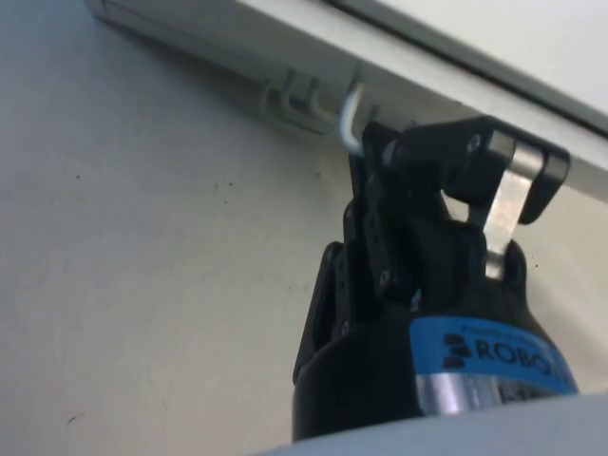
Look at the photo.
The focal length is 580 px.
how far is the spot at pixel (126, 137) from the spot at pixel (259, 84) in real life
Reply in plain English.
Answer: I get 12.5cm.
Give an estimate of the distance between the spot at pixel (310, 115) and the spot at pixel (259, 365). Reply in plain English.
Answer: The distance is about 24.5cm.
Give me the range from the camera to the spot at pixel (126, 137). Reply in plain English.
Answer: Roughly 49.9cm from the viewpoint.
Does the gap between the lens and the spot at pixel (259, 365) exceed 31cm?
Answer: Yes.
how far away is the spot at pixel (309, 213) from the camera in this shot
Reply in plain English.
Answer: 54.9cm, roughly.
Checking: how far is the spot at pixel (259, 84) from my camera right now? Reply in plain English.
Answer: Looks like 51.5cm.
